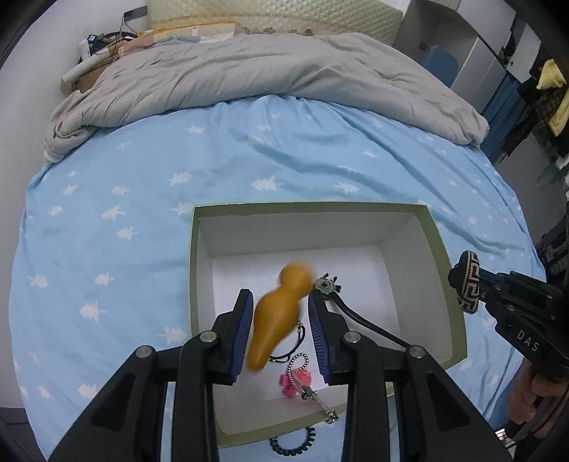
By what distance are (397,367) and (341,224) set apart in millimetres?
172

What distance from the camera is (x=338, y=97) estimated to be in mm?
459

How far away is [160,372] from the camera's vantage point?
0.203 feet

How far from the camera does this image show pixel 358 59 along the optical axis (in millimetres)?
671

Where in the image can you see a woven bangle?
(468, 286)

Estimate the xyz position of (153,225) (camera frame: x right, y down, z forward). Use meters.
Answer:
(-0.173, -0.019, 0.265)

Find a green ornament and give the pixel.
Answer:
(324, 284)

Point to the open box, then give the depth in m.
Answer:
(441, 248), 0.190 m

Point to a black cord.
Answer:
(293, 347)

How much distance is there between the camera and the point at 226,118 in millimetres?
387

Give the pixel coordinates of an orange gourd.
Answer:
[276, 320]

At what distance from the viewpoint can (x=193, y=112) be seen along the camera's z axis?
0.39m

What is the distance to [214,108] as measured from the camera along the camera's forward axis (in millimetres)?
398

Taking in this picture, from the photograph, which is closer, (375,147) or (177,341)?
(177,341)

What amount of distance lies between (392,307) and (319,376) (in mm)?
136

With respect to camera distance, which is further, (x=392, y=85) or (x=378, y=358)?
(x=392, y=85)

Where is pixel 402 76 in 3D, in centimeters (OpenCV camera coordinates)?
(51.5, -68.7, 62.5)

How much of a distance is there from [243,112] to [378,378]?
1.559 ft

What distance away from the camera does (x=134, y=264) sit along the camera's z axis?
0.778ft

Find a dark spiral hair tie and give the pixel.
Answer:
[293, 442]

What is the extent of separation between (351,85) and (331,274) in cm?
47.6

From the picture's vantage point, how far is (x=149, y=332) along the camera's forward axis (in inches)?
8.08
